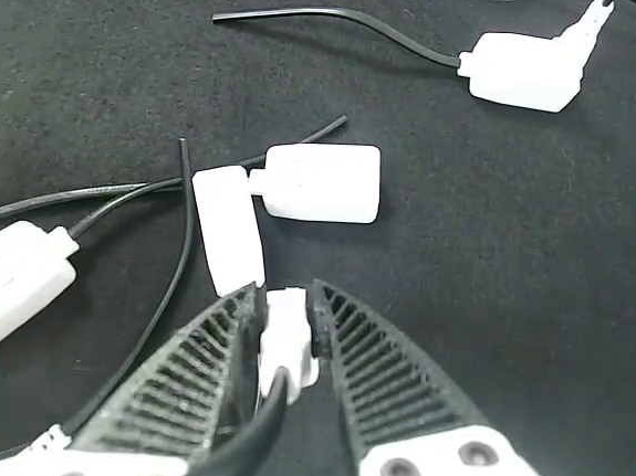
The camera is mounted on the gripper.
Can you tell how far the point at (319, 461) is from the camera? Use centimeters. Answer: Looks like 19.4 cm.
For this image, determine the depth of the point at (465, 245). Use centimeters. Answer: Estimated at 22.6 cm.
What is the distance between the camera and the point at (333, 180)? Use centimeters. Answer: 20.7 cm.
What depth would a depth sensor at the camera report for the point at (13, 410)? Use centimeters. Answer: Looks like 19.1 cm.
